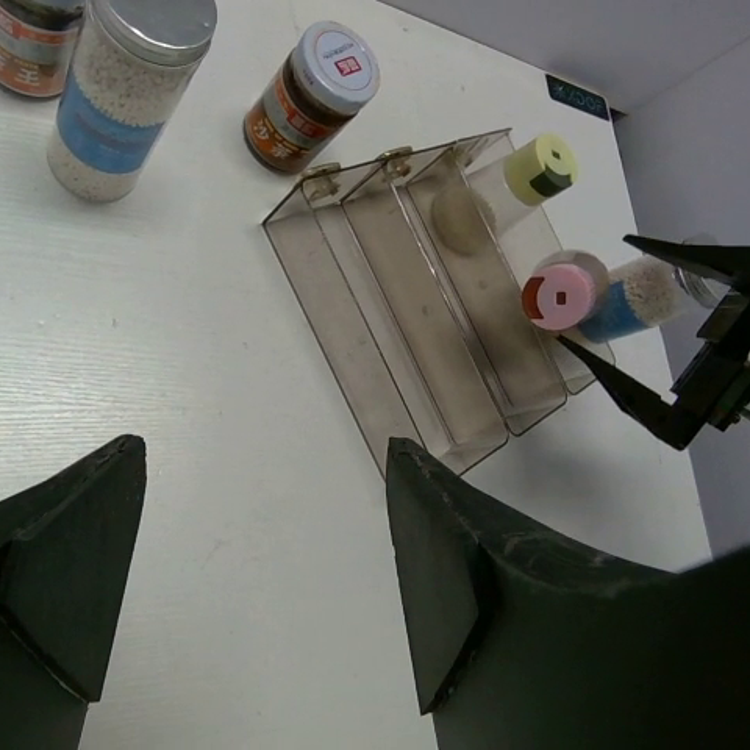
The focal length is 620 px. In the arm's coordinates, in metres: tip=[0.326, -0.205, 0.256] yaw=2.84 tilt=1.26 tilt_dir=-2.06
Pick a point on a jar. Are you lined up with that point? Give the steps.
Jar: pixel (142, 47)
Spot straight below the gripper: (65, 526)
Error right in the image ≈ -0.018 m (measured parallel to the ground, though from here the point appears right of the landing spot)
Error up in the image ≈ 0.202 m
Image right, in the arm's axes = (cos(yaw), sin(yaw)) = (cos(2.84), sin(2.84)) = (-0.955, 0.297)
Image up, in the arm's axes = (-sin(yaw), cos(yaw)) = (-0.297, -0.955)
Move = error right · image right + error up · image up = -0.018 · (-0.955, 0.297) + 0.202 · (-0.297, -0.955) = (-0.043, -0.198) m
Target = tip + move = (0.326, -0.205) + (-0.043, -0.198) = (0.283, -0.403) m
Length of the move = √((-0.043)² + (-0.198)²) = 0.203 m
Lined up (within 0.02 m)? 0.203 ≥ 0.02, so no
